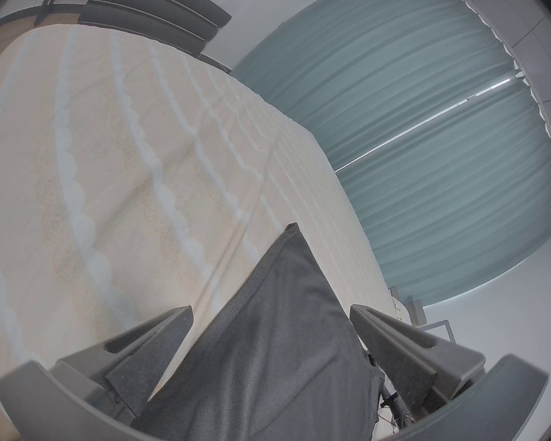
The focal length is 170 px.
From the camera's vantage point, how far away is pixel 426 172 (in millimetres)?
1134

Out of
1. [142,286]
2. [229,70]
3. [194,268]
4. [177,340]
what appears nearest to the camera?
[177,340]

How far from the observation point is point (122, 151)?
0.119 metres

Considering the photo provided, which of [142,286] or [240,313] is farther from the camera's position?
[240,313]

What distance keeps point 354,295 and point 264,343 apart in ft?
1.262

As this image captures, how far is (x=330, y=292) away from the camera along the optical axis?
30.7cm

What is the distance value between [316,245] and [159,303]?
1.026 feet

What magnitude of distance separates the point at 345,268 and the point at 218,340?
425mm

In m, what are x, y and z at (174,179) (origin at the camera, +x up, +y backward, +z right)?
(0.043, -0.158, -0.103)

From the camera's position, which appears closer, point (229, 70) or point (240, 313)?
point (240, 313)

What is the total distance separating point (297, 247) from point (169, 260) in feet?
0.651

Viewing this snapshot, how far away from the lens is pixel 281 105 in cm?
159.8

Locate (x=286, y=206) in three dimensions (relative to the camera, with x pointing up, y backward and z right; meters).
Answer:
(0.028, -0.327, 0.021)

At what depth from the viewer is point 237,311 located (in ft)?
0.501

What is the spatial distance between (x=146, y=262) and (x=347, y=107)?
5.748 ft

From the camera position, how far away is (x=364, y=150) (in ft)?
4.441

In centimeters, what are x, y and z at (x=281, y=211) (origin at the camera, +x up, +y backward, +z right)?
(1.6, -30.6, 1.1)

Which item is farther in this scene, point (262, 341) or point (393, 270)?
point (393, 270)

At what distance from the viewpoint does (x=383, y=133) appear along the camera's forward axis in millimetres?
1236

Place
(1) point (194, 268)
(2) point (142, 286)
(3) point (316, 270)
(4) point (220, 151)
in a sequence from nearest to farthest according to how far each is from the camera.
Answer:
(2) point (142, 286), (1) point (194, 268), (4) point (220, 151), (3) point (316, 270)

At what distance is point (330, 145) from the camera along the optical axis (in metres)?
1.481

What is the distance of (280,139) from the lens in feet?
1.616

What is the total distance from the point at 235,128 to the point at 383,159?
144.2 cm
